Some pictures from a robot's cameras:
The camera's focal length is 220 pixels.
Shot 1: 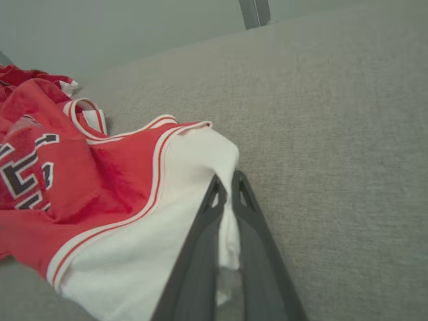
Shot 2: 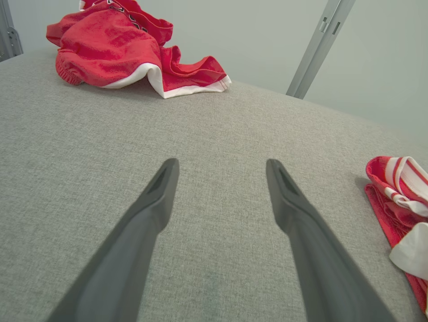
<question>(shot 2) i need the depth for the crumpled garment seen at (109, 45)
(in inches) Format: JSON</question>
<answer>{"estimate_in": 11.4}</answer>
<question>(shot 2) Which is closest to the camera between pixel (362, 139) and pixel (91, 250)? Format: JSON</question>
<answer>{"estimate": "pixel (91, 250)"}</answer>
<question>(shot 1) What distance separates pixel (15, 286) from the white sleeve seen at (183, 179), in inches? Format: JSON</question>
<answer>{"estimate_in": 8.1}</answer>
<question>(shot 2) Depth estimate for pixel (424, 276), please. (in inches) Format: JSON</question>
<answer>{"estimate_in": 7.0}</answer>
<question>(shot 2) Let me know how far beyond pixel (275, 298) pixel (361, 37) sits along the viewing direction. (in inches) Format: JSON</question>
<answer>{"estimate_in": 18.8}</answer>
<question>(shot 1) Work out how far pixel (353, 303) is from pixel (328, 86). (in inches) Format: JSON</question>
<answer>{"estimate_in": 6.5}</answer>
